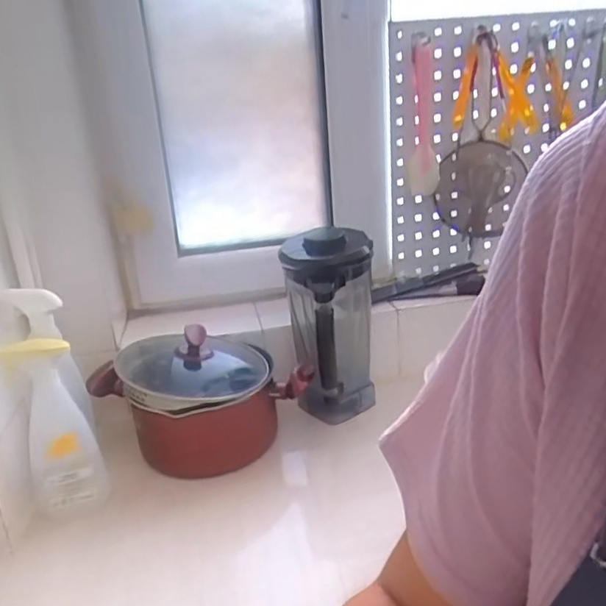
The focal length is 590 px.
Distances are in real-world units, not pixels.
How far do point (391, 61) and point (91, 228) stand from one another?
683 mm

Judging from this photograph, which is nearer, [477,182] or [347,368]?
[347,368]

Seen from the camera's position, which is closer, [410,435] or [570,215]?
[570,215]

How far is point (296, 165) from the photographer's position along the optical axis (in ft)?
4.058

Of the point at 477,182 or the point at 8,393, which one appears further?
the point at 477,182

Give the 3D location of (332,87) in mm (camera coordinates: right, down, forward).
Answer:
(50, -372, 1010)

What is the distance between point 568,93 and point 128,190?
2.809 ft

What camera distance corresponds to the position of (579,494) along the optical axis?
207mm

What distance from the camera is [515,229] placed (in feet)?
0.805

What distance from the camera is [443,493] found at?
26.7cm

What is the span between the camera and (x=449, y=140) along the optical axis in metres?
1.103

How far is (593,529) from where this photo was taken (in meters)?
0.204

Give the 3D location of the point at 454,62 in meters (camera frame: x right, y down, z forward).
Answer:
(0.277, -0.439, 1.067)

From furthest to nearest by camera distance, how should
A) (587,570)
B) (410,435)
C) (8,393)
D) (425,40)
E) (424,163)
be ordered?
(424,163)
(425,40)
(8,393)
(410,435)
(587,570)

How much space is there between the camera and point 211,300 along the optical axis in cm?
122.6

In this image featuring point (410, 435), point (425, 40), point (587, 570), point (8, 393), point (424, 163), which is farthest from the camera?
point (424, 163)

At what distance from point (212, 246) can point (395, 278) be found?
0.391 metres

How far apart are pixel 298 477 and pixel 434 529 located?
78.4 cm

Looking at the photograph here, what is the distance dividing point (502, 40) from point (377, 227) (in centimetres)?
41.1

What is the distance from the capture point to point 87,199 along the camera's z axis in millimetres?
1117

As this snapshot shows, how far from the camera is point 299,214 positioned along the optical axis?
1314 mm

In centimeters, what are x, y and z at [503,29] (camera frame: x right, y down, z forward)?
(35.8, -49.0, 104.7)

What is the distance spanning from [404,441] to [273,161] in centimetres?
98.8
